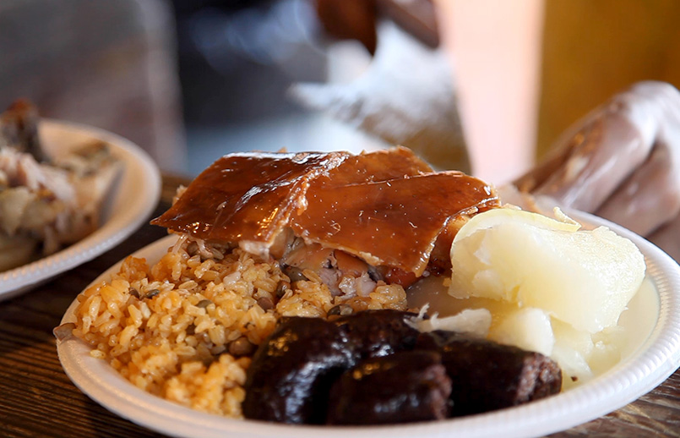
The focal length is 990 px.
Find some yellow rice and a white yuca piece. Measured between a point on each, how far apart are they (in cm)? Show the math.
Yellow rice: at (200, 320), depth ≈ 37.7 cm
White yuca piece: at (547, 265), depth ≈ 37.1 cm
Gap across the image ≈ 13.3 cm
Depth gap = 37.7 − 37.1 = 0.6 cm
Straight-line distance = √(gap across the image² + depth gap²) = √(13.3² + 0.6²) = 13.3 cm
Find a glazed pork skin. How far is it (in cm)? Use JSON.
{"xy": [329, 204], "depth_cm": 40.4}
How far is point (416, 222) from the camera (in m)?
0.40
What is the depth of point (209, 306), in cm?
38.0
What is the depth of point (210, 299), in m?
0.39
